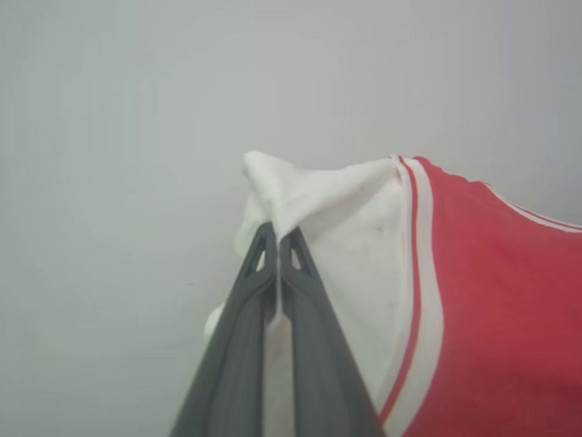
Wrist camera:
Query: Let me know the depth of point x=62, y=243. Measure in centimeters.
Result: It's 30.1 cm away.
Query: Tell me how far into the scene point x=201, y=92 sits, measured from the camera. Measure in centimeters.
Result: Its depth is about 30.0 cm.
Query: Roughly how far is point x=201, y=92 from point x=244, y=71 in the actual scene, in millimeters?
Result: Around 50 mm.
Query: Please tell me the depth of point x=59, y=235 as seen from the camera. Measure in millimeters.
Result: Depth: 298 mm.
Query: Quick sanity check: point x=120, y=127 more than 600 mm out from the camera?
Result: no
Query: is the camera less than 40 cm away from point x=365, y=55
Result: yes
